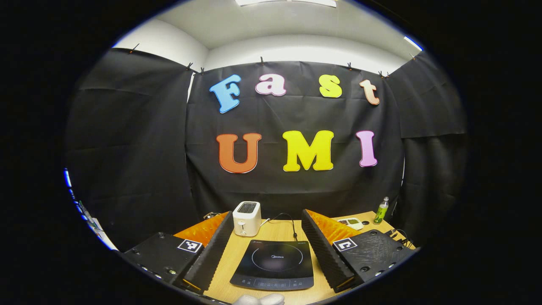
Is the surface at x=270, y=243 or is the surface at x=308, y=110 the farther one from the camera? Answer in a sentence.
Between the surface at x=270, y=243 and the surface at x=308, y=110, the more distant from the lens is the surface at x=308, y=110.
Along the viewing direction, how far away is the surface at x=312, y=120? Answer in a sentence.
From where the picture was taken, the surface at x=312, y=120 is about 83 cm away.
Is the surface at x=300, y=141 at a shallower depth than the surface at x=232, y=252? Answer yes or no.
no
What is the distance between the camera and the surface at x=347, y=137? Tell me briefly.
The surface at x=347, y=137 sits 80 cm from the camera.
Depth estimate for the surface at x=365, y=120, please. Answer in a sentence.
In camera coordinates, the surface at x=365, y=120 has a depth of 79 cm.
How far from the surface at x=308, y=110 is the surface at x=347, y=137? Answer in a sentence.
The straight-line distance between the surface at x=347, y=137 and the surface at x=308, y=110 is 34 cm.
